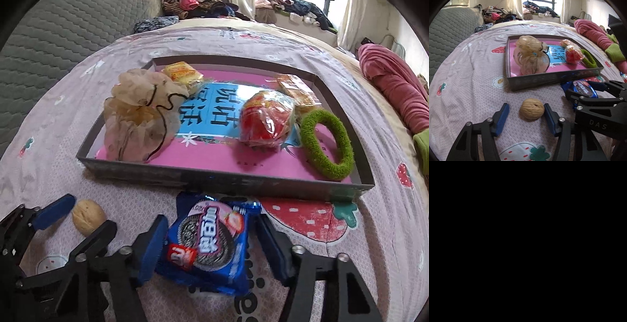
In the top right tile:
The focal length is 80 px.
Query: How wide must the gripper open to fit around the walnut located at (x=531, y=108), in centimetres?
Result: I'd estimate 3.4 cm.
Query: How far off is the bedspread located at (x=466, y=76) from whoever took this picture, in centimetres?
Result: Maybe 15.9 cm.
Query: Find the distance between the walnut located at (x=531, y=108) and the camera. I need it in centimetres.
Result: Close to 9.9 cm.
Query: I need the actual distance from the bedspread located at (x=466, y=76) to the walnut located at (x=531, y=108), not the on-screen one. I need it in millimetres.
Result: Somewhere around 188 mm.
